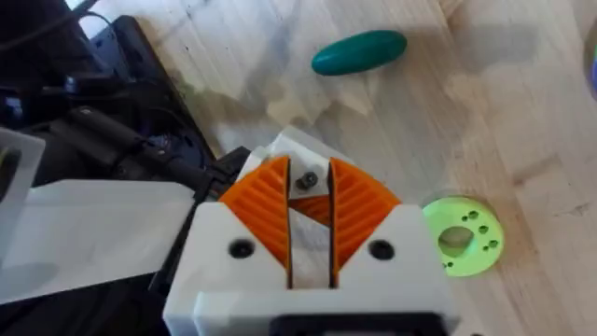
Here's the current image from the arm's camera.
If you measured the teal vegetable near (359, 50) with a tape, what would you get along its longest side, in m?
approx. 0.089 metres

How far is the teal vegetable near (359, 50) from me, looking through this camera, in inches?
approx. 12.1 inches

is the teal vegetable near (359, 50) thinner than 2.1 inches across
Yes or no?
yes

